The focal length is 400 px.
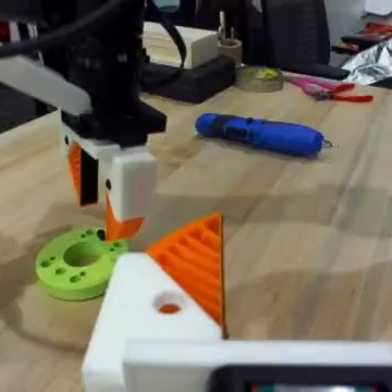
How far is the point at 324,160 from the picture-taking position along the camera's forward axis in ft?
1.955

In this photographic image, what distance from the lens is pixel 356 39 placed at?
1681 millimetres

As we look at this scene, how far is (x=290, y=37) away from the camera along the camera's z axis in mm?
1738

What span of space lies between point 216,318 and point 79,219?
1.198ft

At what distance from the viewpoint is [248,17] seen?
1.688m

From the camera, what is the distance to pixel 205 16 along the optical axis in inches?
66.58

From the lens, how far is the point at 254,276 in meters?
0.392

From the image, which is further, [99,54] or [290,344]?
[99,54]

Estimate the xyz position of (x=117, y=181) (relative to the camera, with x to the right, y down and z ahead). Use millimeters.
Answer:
(-62, -12, 322)

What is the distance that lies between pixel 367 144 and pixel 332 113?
13.3 centimetres

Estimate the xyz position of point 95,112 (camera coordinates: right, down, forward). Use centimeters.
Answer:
(-7.7, -6.4, 31.0)

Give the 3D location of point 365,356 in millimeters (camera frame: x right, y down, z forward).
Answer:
(45, 42, 102)

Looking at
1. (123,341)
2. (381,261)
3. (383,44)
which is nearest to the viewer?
(123,341)

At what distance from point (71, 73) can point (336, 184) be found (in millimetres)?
375

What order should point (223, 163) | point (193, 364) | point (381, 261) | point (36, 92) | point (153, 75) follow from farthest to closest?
point (153, 75) → point (223, 163) → point (381, 261) → point (36, 92) → point (193, 364)

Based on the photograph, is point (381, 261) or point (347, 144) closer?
point (381, 261)

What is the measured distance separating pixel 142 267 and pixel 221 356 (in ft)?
0.199

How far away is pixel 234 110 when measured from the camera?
767 millimetres

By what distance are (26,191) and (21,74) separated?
0.287m

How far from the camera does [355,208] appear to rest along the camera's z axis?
49.1cm

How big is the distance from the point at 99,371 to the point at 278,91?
0.819 m

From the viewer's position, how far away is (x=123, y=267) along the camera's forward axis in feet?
0.506

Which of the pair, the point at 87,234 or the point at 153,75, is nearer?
the point at 87,234
